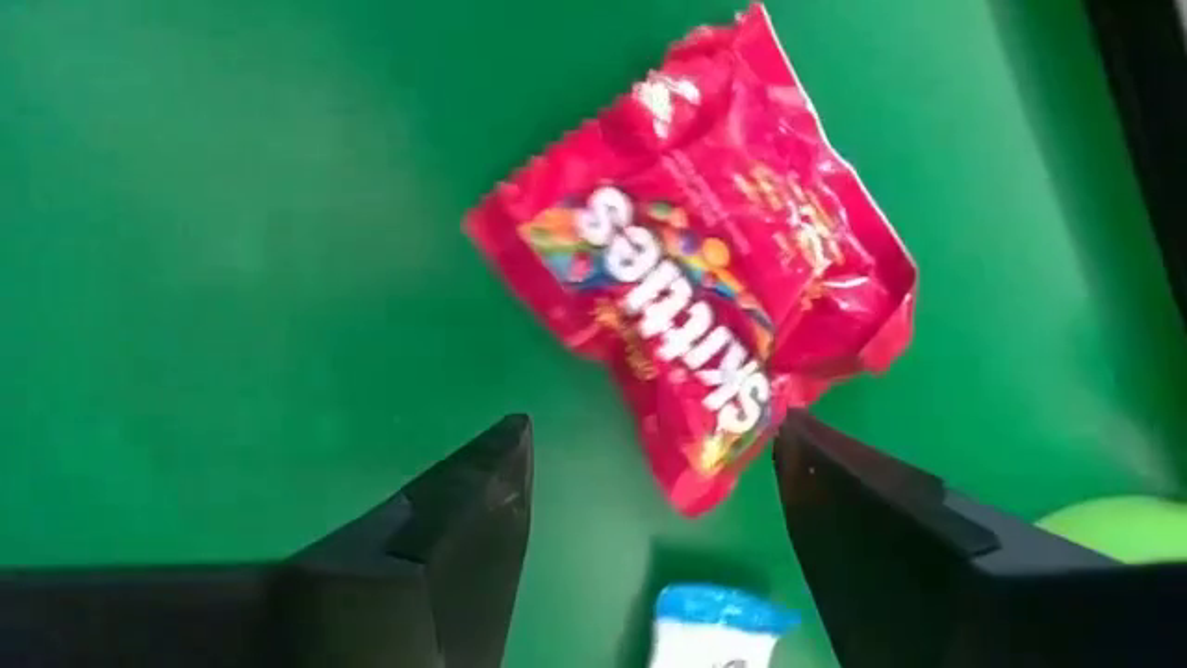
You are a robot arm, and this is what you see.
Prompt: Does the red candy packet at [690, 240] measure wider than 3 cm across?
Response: yep

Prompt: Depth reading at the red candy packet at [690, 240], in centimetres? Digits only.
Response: 11.5

